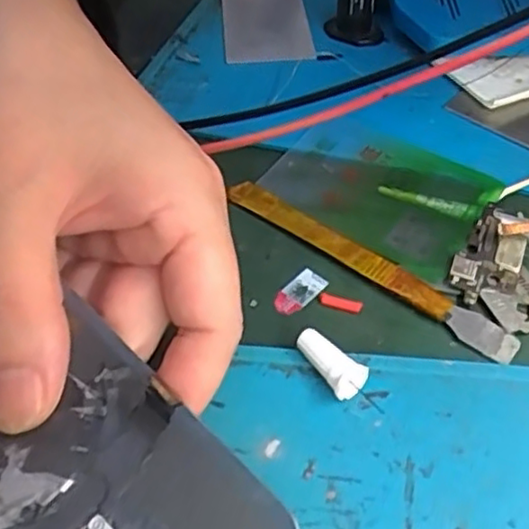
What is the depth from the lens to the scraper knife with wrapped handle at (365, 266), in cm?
23.5
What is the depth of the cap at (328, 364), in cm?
19.8
